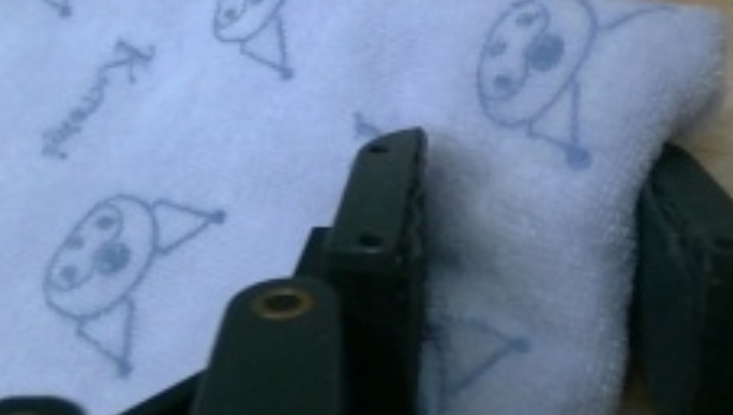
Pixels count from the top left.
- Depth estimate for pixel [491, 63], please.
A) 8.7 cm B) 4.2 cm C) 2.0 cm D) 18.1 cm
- A
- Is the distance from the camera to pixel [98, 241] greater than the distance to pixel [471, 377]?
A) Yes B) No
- A
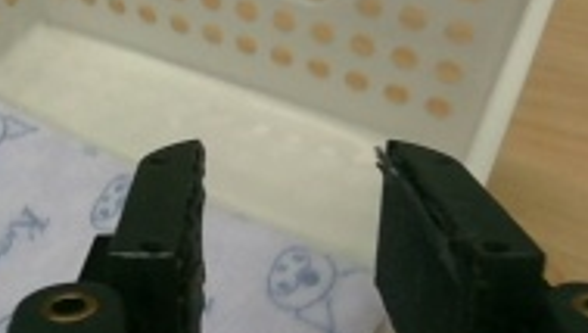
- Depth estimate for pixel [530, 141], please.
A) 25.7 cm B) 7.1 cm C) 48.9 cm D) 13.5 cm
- A
